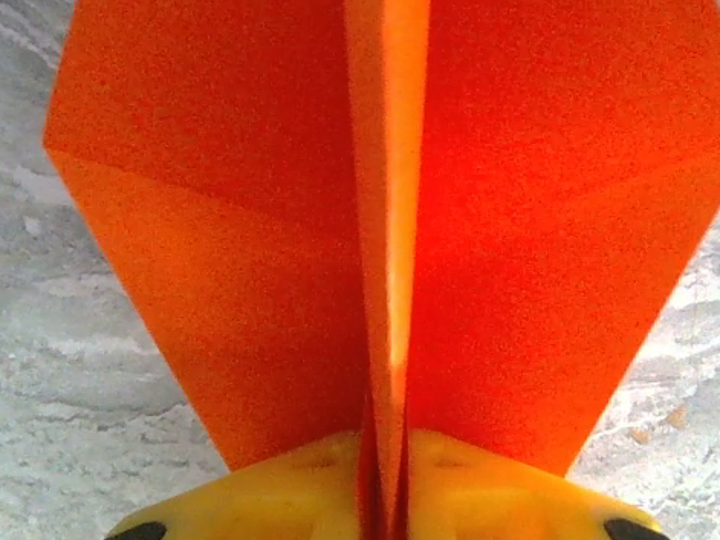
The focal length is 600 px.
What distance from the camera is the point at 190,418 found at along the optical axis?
0.334ft

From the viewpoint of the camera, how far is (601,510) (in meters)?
0.066

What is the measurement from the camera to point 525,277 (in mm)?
76

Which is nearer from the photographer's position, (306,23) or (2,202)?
(306,23)

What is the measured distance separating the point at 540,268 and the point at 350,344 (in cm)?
2.6

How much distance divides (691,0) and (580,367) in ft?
0.162

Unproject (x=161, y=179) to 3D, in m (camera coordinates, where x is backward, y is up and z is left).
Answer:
(-0.071, 0.011, 0.024)

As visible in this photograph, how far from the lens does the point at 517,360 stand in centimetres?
8.2

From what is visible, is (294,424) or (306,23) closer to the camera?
(306,23)

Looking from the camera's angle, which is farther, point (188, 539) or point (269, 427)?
point (269, 427)

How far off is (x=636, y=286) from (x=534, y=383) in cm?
1.9

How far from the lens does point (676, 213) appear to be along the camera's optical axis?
7.4 centimetres

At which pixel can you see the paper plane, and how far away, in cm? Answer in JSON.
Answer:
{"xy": [520, 175], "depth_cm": 7.1}

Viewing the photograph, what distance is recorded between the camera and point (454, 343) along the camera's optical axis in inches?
3.15

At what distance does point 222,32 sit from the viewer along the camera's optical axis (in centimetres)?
6.9

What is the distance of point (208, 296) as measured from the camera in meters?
0.079

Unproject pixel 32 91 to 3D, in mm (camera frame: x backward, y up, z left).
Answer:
(-86, 26, 47)

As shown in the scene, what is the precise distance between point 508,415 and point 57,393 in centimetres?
7.1
